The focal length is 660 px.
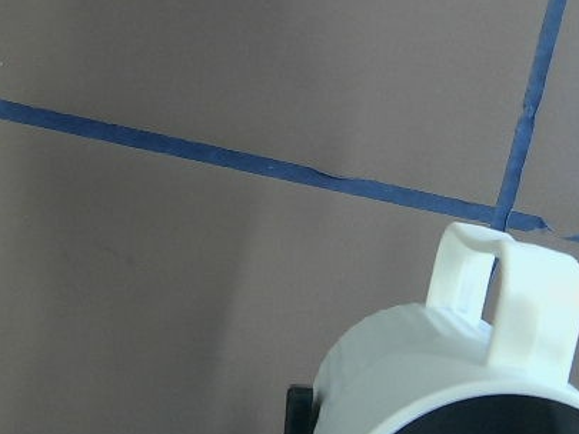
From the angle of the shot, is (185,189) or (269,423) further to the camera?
(269,423)

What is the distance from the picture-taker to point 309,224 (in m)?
0.369

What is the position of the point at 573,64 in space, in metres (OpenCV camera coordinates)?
(0.157, -0.084, 0.363)

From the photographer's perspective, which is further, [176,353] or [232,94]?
[176,353]

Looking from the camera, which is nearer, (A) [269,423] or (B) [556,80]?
(B) [556,80]

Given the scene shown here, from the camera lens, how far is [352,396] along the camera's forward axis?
17.6 centimetres

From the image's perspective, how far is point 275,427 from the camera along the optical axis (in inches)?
15.35

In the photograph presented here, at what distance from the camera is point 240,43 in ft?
1.141

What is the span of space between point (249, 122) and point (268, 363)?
0.452 feet

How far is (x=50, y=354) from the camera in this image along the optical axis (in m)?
0.373

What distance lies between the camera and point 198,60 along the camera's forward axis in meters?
0.348

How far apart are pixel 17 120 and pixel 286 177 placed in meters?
0.144

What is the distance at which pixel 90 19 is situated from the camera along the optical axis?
340mm

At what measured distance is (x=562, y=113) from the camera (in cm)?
36.8

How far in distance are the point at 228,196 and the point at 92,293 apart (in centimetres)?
9.2

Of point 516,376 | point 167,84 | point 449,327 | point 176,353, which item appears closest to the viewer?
point 516,376

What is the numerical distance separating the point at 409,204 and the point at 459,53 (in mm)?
87

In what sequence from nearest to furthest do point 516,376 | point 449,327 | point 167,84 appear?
1. point 516,376
2. point 449,327
3. point 167,84

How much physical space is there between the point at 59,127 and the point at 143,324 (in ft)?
0.383

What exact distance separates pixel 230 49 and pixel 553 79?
17.8 centimetres

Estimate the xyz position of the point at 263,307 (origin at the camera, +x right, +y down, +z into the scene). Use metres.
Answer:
(-0.014, 0.051, 0.376)

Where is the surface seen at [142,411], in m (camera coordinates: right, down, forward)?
(-0.084, 0.111, 0.383)

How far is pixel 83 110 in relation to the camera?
349 mm
